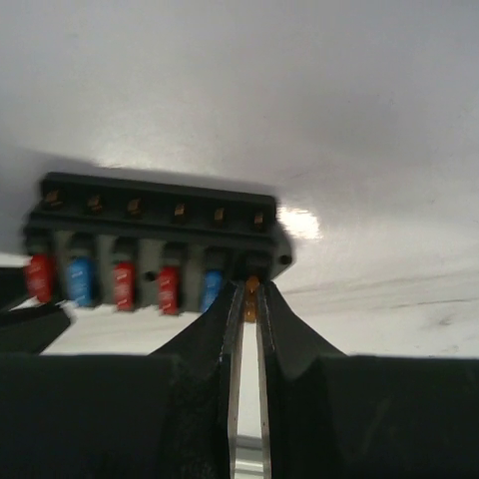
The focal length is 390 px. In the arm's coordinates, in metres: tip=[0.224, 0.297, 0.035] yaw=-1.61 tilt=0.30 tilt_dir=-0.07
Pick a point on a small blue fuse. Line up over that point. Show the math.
Small blue fuse: at (80, 269)
Where the gripper would land: (242, 289)
Gap right in the picture ≈ -0.058 m
Gap up in the picture ≈ 0.013 m
Picture right, in the arm's axes = (cos(yaw), sin(yaw)) = (cos(-1.61), sin(-1.61)) = (-0.039, -0.999)
Picture up, in the arm's axes = (-sin(yaw), cos(yaw)) = (0.999, -0.039)
Move = gap right × picture right + gap up × picture up = -0.058 × (-0.039, -0.999) + 0.013 × (0.999, -0.039) = (0.015, 0.057) m
Goal = tip + move = (0.224, 0.297) + (0.015, 0.057) = (0.239, 0.354) m
Distance to move = √(0.015² + 0.057²) = 0.059 m
Lined up to begin with (within 0.02 m)? 0.059 ≥ 0.02, so no
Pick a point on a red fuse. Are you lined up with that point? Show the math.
Red fuse: at (169, 276)
Where the gripper would land: (242, 289)
Gap right in the picture ≈ -0.025 m
Gap up in the picture ≈ 0.010 m
Picture right, in the arm's axes = (cos(yaw), sin(yaw)) = (cos(-1.61), sin(-1.61)) = (-0.039, -0.999)
Picture up, in the arm's axes = (-sin(yaw), cos(yaw)) = (0.999, -0.039)
Move = gap right × picture right + gap up × picture up = -0.025 × (-0.039, -0.999) + 0.010 × (0.999, -0.039) = (0.011, 0.025) m
Goal = tip + move = (0.224, 0.297) + (0.011, 0.025) = (0.235, 0.322) m
Distance to move = √(0.011² + 0.025²) = 0.027 m
Lined up (within 0.02 m)? 0.027 ≥ 0.02, so no
